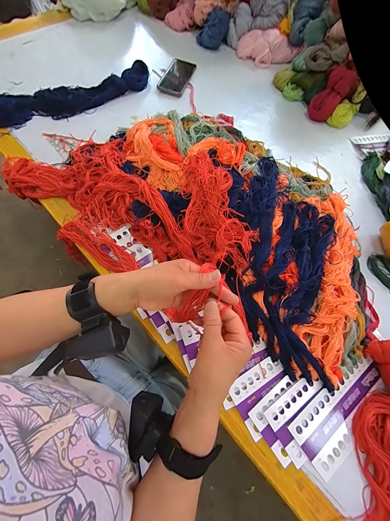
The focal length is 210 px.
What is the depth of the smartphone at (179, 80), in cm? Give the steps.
Opposite edges: (186, 61), (167, 94)
Actual size parallel to the image plane ~ 11.4 cm
Size in the image = sqrt((186 - 167)**2 + (94 - 61)**2) = 38 px
Depth = focal length * actual size / size in the image = 210 * 11.4 / 38 = 63.0 cm
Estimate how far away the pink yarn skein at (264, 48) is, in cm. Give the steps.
Opposite edges: (236, 50), (300, 48)
Actual size parallel to the image plane ~ 20.6 cm
Size in the image = sqrt((300 - 236)**2 + (50 - 48)**2) = 64 px
Depth = focal length * actual size / size in the image = 210 * 20.6 / 64 = 67.6 cm
